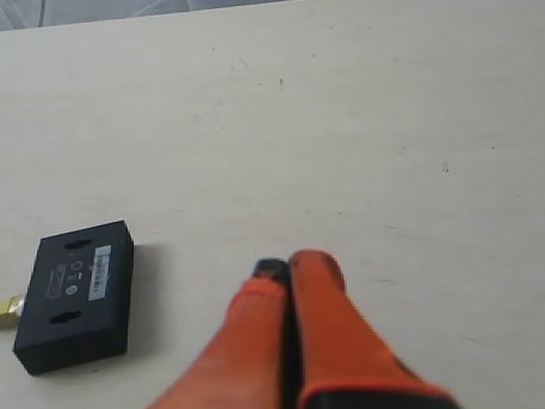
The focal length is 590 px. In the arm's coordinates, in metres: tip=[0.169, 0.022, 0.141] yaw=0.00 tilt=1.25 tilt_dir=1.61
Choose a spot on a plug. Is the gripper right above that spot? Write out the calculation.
Plug: at (1, 309)
Going straight down, the gripper lands: below the picture
Offset right in the picture ≈ -0.184 m
Offset up in the picture ≈ 0.137 m
Picture right, in the arm's axes = (cos(yaw), sin(yaw)) = (cos(0.00), sin(0.00)) = (1.000, 0.000)
Picture up, in the arm's axes = (-sin(yaw), cos(yaw)) = (0.000, 1.000)
Move = offset right × picture right + offset up × picture up = -0.184 × (1.000, 0.000) + 0.137 × (0.000, 1.000) = (-0.184, 0.137) m
Goal = tip + move = (0.169, 0.022) + (-0.184, 0.137) = (-0.015, 0.159) m
Distance to move = √((-0.184)² + 0.137²) = 0.229 m
Lined up (within 0.02 m)? 0.229 ≥ 0.02, so no
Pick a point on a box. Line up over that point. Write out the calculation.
Box: at (78, 292)
Going straight down, the gripper lands: below the picture
Offset right in the picture ≈ -0.132 m
Offset up in the picture ≈ 0.133 m
Picture right, in the arm's axes = (cos(yaw), sin(yaw)) = (cos(0.00), sin(0.00)) = (1.000, 0.000)
Picture up, in the arm's axes = (-sin(yaw), cos(yaw)) = (0.000, 1.000)
Move = offset right × picture right + offset up × picture up = -0.132 × (1.000, 0.000) + 0.133 × (0.000, 1.000) = (-0.132, 0.133) m
Goal = tip + move = (0.169, 0.022) + (-0.132, 0.133) = (0.037, 0.155) m
Distance to move = √((-0.132)² + 0.133²) = 0.187 m
Lined up already (within 0.02 m)? 0.187 ≥ 0.02, so no
